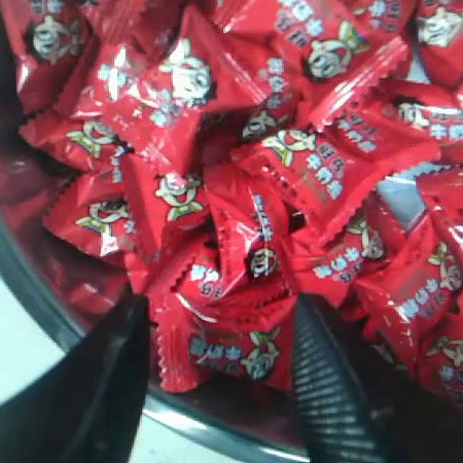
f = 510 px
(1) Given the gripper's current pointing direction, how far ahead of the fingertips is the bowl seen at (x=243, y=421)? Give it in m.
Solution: approximately 0.009 m
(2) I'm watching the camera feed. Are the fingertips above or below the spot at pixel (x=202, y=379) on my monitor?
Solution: above
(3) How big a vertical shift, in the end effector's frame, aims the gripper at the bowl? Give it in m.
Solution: down 0.037 m
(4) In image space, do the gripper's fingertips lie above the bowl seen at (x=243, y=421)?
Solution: yes
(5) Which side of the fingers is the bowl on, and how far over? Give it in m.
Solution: right 0.006 m
